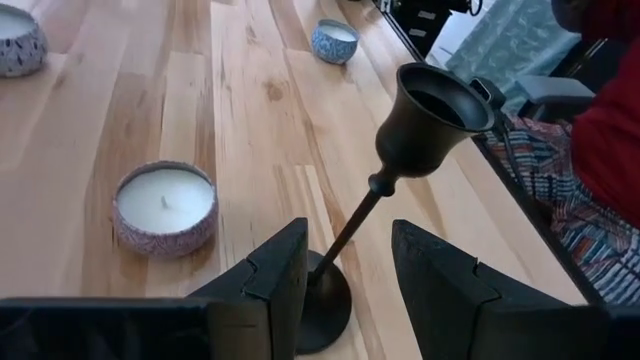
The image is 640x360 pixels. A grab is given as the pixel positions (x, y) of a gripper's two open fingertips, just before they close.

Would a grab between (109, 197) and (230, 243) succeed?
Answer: Yes

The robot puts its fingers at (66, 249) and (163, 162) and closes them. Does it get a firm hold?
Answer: No

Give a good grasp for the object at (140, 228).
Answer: [[98, 231], [231, 213]]

